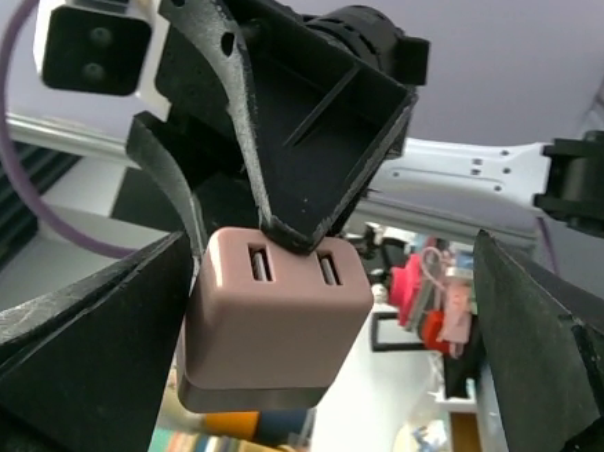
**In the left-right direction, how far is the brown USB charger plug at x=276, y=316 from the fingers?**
11 mm left.

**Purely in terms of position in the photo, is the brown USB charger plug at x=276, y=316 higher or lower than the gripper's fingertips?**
Lower.

